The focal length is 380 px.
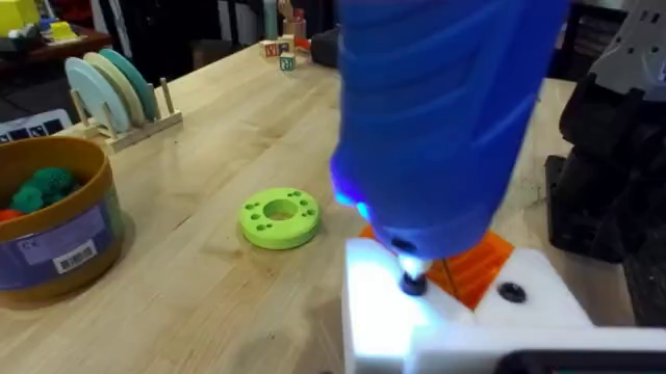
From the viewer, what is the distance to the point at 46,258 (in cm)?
30.4

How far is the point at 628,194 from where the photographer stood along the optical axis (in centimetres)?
37.6

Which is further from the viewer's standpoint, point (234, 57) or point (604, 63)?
point (234, 57)

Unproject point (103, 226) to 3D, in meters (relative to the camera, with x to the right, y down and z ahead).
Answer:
(-0.203, 0.032, 0.339)

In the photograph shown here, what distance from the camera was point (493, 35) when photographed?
3.17 inches

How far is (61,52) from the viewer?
1322mm

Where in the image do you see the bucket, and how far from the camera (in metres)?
(52, 224), 0.293 metres

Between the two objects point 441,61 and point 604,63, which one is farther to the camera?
point 604,63

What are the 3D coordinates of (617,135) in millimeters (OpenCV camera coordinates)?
(265, -51, 349)

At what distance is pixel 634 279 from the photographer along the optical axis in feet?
1.217

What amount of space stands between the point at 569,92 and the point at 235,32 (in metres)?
2.426

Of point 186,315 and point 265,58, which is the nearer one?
point 186,315

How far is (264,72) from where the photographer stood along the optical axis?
0.838 metres

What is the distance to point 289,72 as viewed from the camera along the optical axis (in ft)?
2.766

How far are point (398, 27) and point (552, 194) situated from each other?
45.8cm

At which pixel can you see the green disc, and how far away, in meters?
(278, 216), 0.430 meters

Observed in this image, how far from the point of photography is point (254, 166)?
522mm

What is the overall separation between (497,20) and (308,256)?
0.330 m

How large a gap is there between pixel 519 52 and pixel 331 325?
0.283m
